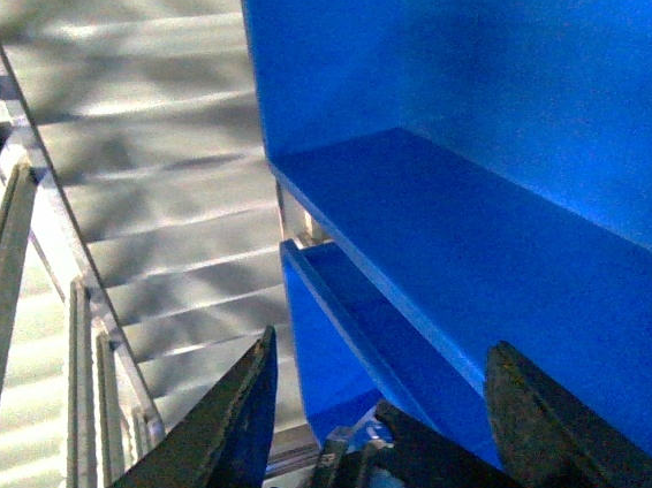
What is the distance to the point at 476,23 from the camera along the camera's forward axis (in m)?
0.405

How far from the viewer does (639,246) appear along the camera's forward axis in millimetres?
312

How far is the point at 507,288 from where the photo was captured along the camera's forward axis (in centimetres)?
29.4

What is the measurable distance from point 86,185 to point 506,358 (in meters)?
1.103

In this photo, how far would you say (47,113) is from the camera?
91.8cm

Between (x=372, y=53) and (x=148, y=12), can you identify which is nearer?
(x=372, y=53)

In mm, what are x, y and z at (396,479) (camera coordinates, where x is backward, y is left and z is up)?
(-81, -13, -42)

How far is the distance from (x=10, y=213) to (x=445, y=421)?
29.47 inches

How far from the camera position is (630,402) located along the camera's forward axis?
0.717 ft

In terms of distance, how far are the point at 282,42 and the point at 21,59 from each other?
66.8 cm

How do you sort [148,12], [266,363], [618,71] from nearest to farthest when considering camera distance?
[266,363] < [618,71] < [148,12]

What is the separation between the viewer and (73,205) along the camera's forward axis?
3.381ft

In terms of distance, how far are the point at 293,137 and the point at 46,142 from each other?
0.692 meters

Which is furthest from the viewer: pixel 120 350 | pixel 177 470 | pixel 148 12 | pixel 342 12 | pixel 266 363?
pixel 120 350

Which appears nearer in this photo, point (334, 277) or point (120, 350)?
point (334, 277)

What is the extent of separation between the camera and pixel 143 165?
3.446 ft

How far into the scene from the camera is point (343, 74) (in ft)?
1.624

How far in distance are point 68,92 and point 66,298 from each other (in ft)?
1.516

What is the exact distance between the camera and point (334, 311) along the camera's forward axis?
459 mm

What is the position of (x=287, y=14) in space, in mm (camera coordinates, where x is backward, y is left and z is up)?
(-447, 37, 222)

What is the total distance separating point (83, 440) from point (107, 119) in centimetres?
62.4

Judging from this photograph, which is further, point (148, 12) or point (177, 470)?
point (148, 12)

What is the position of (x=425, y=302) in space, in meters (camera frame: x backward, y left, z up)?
(-0.289, -0.063, -0.037)
